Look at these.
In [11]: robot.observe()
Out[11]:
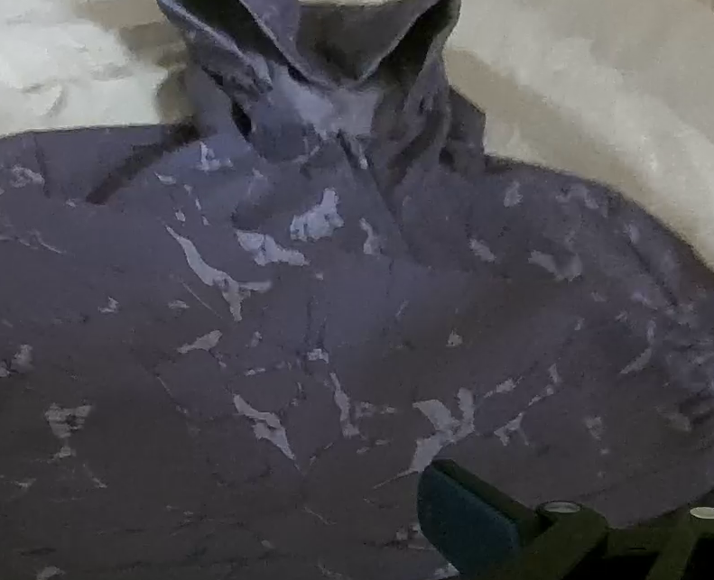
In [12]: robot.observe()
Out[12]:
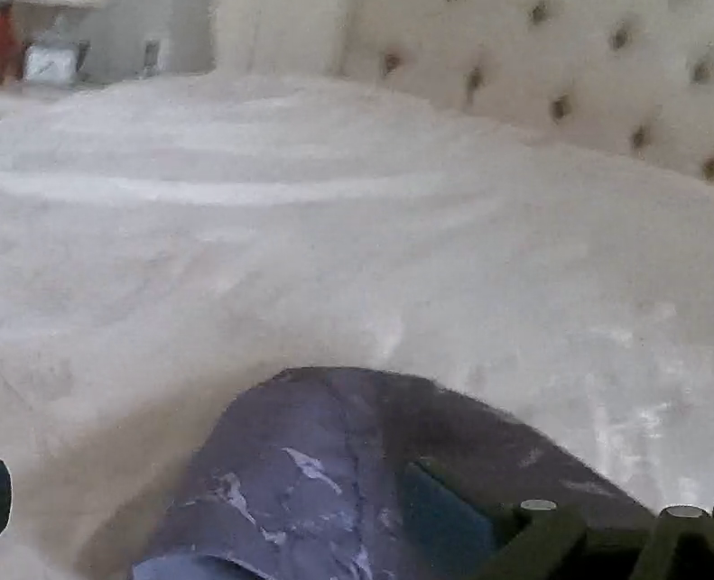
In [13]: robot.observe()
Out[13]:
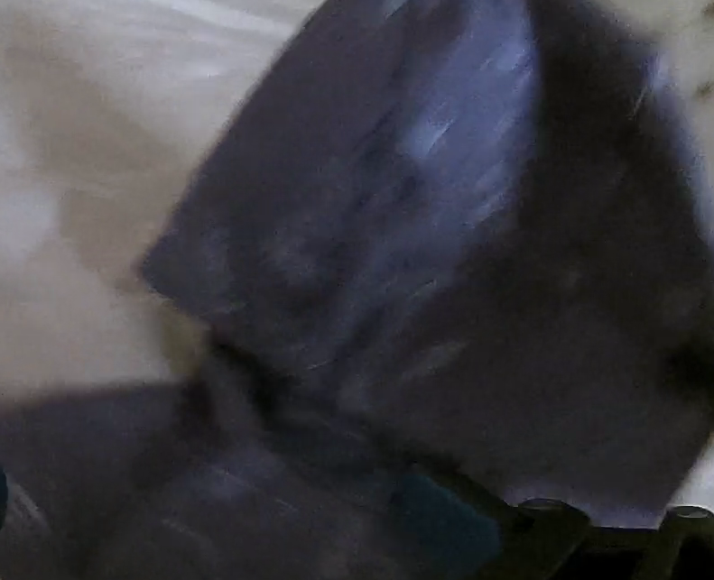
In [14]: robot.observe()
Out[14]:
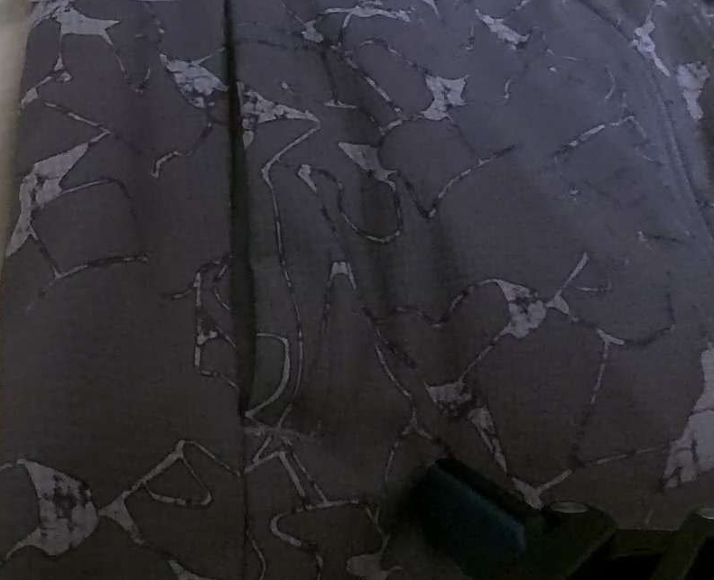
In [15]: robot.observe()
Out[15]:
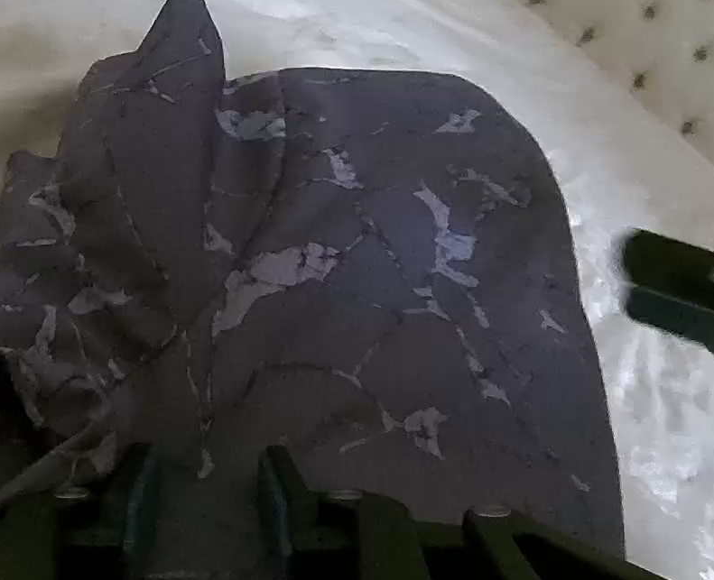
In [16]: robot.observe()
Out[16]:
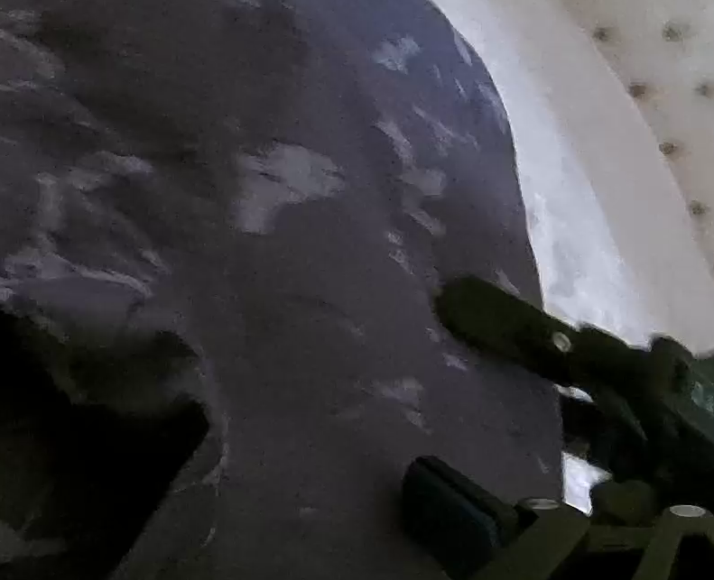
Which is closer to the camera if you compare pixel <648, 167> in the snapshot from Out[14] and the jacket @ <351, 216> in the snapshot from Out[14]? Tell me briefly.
The nearer one is the jacket @ <351, 216> in the snapshot from Out[14].

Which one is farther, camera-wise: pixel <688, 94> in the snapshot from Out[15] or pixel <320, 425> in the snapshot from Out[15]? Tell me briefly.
Looks like pixel <688, 94> in the snapshot from Out[15].

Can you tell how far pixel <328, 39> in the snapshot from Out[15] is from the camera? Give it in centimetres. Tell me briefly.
About 58.2 centimetres from the camera.

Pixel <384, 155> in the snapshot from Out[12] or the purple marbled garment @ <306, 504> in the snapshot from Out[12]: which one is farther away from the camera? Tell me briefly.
Pixel <384, 155> in the snapshot from Out[12], it's more distant.

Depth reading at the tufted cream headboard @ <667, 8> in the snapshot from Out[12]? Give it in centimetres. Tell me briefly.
It's 96.1 centimetres away.

